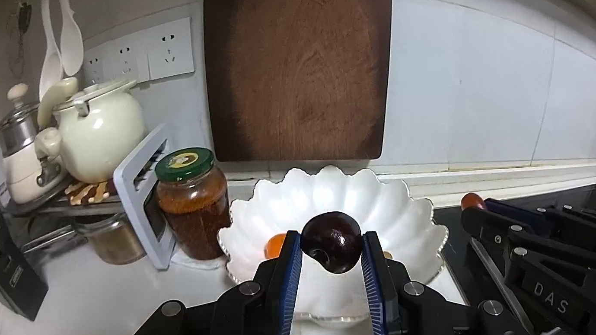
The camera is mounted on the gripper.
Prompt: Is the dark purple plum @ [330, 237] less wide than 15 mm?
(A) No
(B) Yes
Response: (A) No

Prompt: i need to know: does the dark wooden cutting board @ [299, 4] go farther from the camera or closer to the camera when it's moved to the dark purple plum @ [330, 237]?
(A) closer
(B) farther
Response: (A) closer

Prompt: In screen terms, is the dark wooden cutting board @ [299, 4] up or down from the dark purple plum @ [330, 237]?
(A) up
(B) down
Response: (A) up

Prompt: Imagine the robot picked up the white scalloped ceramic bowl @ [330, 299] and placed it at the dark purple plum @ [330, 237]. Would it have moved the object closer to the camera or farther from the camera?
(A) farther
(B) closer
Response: (B) closer

